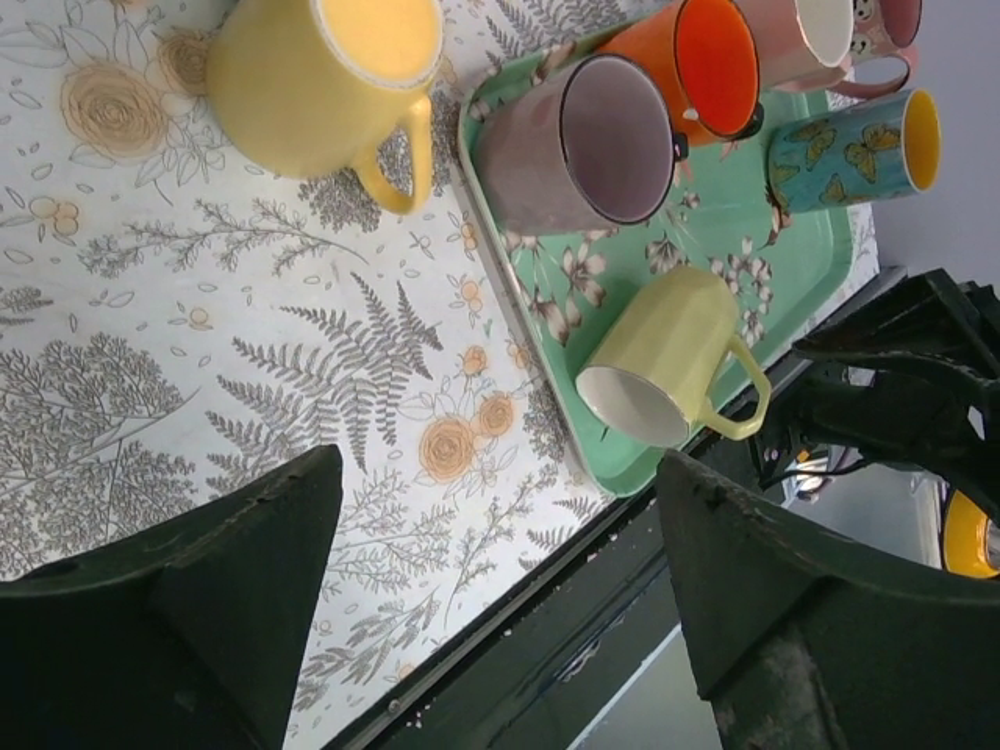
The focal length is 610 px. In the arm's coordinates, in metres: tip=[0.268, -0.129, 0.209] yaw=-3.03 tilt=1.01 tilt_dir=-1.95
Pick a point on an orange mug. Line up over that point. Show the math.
Orange mug: at (696, 47)
Spot straight below the gripper: (259, 407)
Offset right in the image: about 0.257 m
Offset up in the image: about 0.237 m
Image right, in the arm's axes = (cos(yaw), sin(yaw)) = (cos(-3.03), sin(-3.03)) = (-0.994, -0.111)
Image up, in the arm's axes = (-sin(yaw), cos(yaw)) = (0.111, -0.994)
Move = offset right * image right + offset up * image up = 0.257 * (-0.994, -0.111) + 0.237 * (0.111, -0.994) = (-0.229, -0.264) m
Target = tip + move = (0.268, -0.129) + (-0.229, -0.264) = (0.039, -0.393) m
Length of the move = sqrt((-0.229)^2 + (-0.264)^2) = 0.349 m
Lined up before moving (within 0.02 m)? 0.349 >= 0.02, so no
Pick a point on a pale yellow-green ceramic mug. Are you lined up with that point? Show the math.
Pale yellow-green ceramic mug: at (644, 383)
Spot straight below the gripper: (259, 407)
Offset right in the image: about 0.212 m
Offset up in the image: about 0.014 m
Image right, in the arm's axes = (cos(yaw), sin(yaw)) = (cos(-3.03), sin(-3.03)) = (-0.994, -0.111)
Image up, in the arm's axes = (-sin(yaw), cos(yaw)) = (0.111, -0.994)
Move = offset right * image right + offset up * image up = 0.212 * (-0.994, -0.111) + 0.014 * (0.111, -0.994) = (-0.209, -0.037) m
Target = tip + move = (0.268, -0.129) + (-0.209, -0.037) = (0.059, -0.166) m
Length of the move = sqrt((-0.209)^2 + (-0.037)^2) = 0.212 m
Lined up (within 0.02 m)? 0.212 >= 0.02, so no
